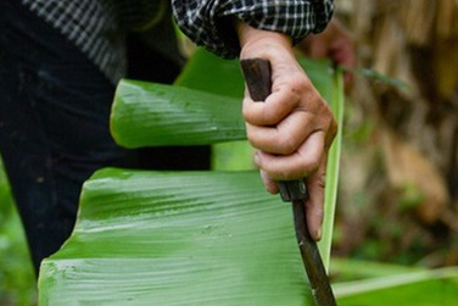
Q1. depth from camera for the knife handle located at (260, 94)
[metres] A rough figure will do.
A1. Around 1.03 metres.

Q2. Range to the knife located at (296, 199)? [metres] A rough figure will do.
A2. Around 1.06 metres.

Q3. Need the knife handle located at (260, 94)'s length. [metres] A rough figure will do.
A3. Around 0.12 metres.

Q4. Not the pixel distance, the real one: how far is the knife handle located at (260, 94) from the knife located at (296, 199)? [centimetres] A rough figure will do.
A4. Around 10 centimetres.

